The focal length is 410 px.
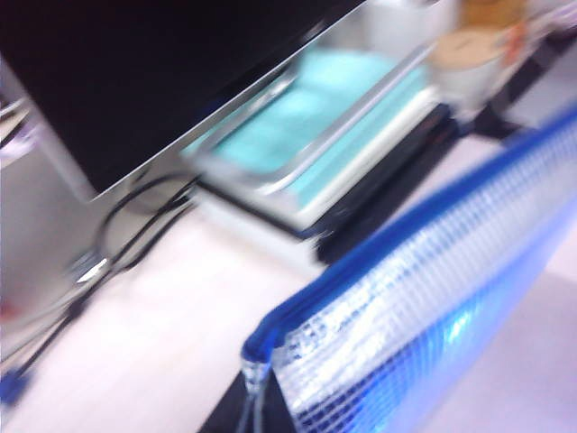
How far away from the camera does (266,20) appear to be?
36.5 cm

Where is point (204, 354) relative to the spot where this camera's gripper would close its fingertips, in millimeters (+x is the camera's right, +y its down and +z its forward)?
(-79, 94, 299)

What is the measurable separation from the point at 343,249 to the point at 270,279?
0.087 meters

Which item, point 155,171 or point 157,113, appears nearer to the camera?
point 157,113

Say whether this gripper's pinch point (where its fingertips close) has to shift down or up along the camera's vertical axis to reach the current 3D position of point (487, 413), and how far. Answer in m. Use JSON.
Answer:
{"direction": "down", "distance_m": 0.108}

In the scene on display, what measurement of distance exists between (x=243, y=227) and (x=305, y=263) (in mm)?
93

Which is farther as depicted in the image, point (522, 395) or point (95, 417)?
point (95, 417)

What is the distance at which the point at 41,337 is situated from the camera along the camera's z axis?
1.478 ft

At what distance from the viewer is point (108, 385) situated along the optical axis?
39.3cm

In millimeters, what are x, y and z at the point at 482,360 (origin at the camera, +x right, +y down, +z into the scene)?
(152, 116, 335)

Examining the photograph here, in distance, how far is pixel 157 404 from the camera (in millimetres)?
369

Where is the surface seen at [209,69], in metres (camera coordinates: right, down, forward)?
(-0.071, -0.122, 0.338)

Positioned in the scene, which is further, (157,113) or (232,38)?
(232,38)

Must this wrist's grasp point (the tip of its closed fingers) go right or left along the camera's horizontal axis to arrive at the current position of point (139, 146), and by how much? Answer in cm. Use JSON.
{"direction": "left", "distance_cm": 11.1}

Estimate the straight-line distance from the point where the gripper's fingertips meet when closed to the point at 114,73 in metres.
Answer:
0.257

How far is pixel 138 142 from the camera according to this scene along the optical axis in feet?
1.025

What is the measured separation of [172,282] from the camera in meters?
0.471

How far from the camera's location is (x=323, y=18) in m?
0.423

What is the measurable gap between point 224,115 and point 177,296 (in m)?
0.222

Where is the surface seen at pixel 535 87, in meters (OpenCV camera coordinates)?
(0.314, -0.170, 0.540)

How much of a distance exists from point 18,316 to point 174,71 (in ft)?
1.149

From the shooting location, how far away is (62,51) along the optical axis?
253 mm

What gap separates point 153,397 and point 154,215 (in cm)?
24.1

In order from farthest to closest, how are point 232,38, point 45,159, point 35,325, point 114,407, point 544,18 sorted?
1. point 544,18
2. point 35,325
3. point 45,159
4. point 114,407
5. point 232,38

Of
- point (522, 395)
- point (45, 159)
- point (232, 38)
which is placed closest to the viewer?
point (522, 395)

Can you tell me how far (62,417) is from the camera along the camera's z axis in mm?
378

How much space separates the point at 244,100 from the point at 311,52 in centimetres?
14.8
